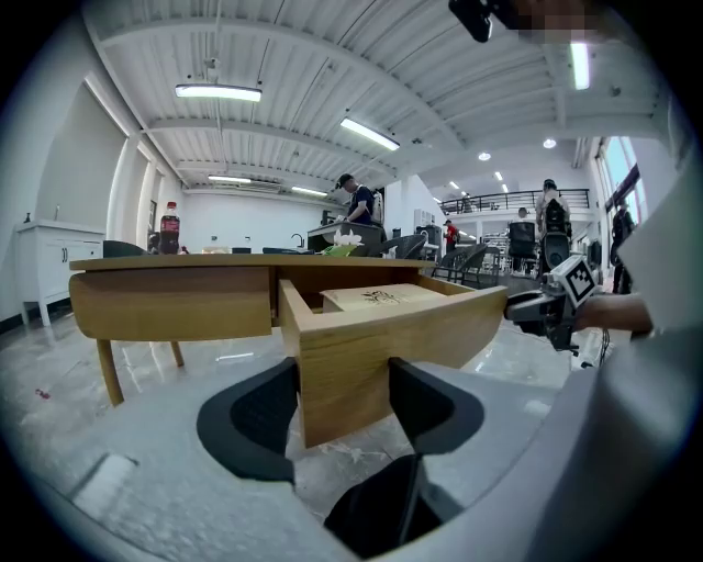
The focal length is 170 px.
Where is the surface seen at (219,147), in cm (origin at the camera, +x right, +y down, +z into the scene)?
(-286.9, -298.2, 257.0)

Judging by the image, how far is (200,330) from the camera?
20.0 cm

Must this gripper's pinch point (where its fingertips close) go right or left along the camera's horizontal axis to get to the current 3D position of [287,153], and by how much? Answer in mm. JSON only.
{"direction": "left", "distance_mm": 1421}

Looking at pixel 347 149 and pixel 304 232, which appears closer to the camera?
pixel 347 149

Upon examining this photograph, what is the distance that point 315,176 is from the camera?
4.482 m

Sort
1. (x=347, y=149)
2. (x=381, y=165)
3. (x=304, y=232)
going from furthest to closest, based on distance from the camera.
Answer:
(x=304, y=232) → (x=381, y=165) → (x=347, y=149)

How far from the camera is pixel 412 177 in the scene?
3.719 metres

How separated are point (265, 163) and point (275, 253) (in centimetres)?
466.9

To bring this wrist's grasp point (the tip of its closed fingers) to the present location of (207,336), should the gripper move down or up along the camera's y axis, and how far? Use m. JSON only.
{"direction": "down", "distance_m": 0.035}

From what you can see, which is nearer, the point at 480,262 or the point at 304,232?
the point at 480,262

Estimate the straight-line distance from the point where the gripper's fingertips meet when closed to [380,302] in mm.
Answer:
136

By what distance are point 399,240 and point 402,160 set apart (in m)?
3.297

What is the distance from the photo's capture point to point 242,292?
0.224 meters

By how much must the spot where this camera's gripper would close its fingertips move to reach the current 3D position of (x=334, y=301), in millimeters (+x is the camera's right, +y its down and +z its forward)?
(-25, -25, 110)

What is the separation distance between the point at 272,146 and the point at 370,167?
2.312 metres

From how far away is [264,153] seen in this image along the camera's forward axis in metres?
3.123

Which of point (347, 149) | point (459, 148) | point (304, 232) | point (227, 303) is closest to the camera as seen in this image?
point (227, 303)

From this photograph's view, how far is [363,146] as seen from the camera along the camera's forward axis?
9.883ft

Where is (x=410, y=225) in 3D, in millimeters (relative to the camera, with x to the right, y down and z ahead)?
(1541, -1338, 3815)

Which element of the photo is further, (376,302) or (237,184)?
(237,184)

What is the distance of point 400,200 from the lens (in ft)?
14.092

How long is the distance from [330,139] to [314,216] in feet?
8.874

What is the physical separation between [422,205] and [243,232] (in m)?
5.637

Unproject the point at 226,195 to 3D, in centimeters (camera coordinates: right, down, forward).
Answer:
(-354.0, -248.9, 396.9)

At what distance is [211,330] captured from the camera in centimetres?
20.9

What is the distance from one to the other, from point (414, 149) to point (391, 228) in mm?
2134

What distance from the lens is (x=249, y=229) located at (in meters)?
4.447
